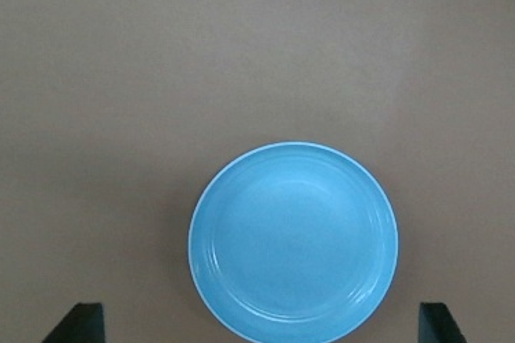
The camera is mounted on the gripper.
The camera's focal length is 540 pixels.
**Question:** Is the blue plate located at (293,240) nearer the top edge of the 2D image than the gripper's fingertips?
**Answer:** Yes.

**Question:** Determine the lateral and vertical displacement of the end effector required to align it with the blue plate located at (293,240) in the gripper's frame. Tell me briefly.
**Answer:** It's 0.3 inches right and 3.7 inches down.

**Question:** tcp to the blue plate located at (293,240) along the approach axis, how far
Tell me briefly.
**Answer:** Roughly 13.8 inches.

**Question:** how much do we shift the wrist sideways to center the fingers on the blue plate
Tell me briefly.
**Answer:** For the blue plate: 0.3 inches right.

